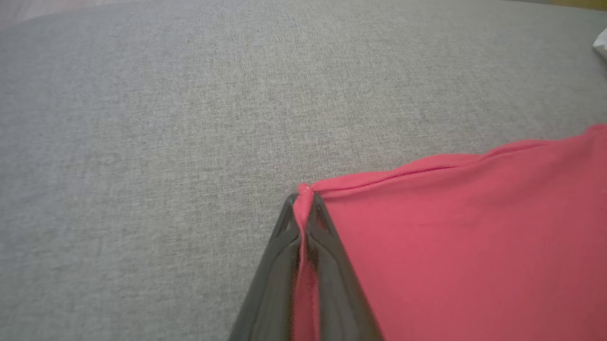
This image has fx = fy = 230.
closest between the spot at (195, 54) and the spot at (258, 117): spot at (258, 117)
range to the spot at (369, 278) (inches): 3.5
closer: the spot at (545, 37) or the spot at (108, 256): spot at (108, 256)
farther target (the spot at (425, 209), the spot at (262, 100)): spot at (262, 100)
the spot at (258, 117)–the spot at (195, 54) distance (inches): 2.6
